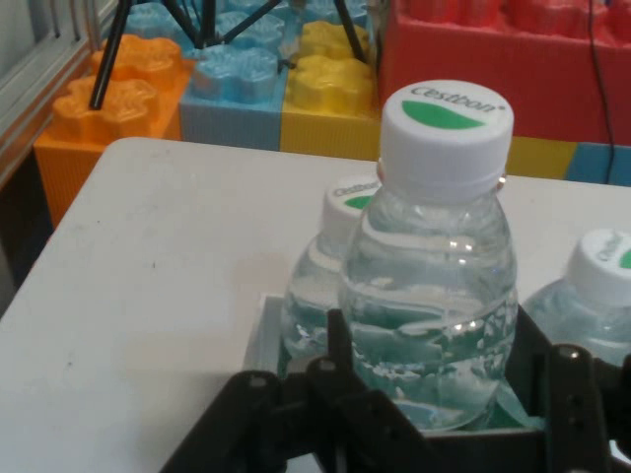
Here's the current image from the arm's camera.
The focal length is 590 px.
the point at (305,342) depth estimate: 30 cm.
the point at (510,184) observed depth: 63 cm.
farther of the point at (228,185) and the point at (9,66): The point at (9,66).
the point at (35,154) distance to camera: 79 cm.
